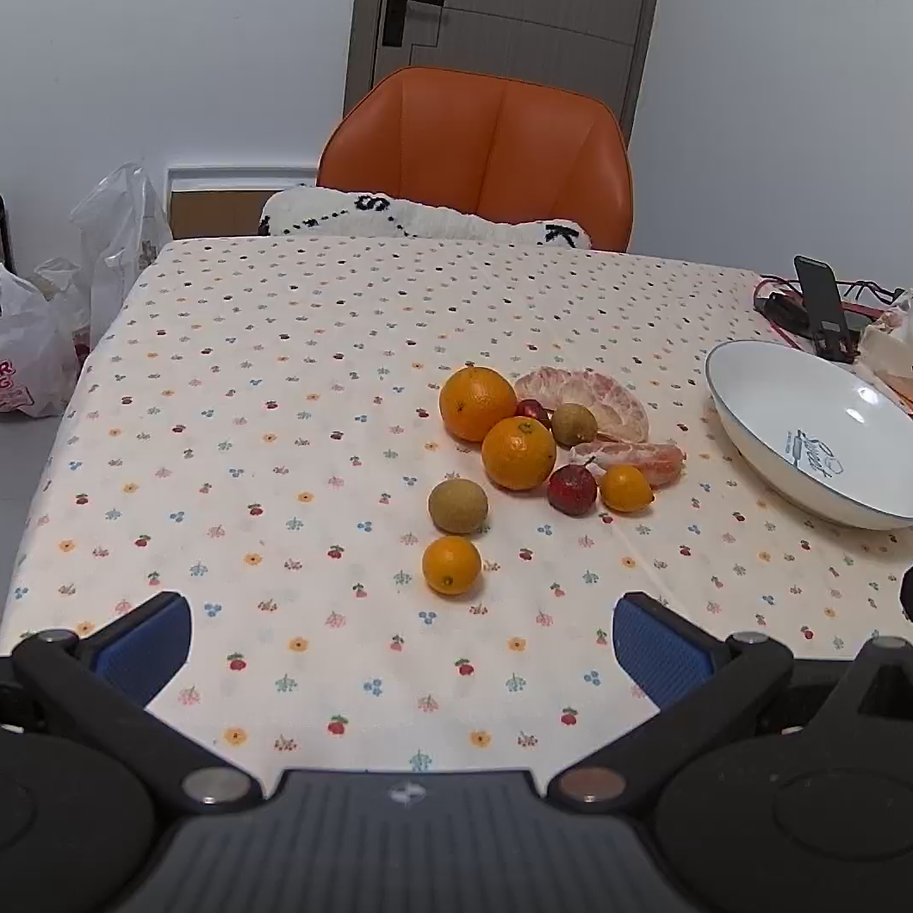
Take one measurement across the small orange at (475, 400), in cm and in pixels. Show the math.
True span ≈ 4.2 cm
Endpoints: (445, 425), (503, 377)
Span in pixels = sqrt((503 - 445)^2 + (425 - 377)^2) = 75 px
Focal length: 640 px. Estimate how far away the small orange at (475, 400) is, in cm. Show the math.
Depth = focal length * true span / span in pixels = 640 * 4.2 / 75 = 35.8 cm
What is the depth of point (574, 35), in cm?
156.1
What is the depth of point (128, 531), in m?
0.28
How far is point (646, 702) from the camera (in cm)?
23.4
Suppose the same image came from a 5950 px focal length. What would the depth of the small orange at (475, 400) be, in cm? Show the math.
Depth = focal length * true span / span in pixels = 5950 * 4.2 / 75 = 333.2 cm
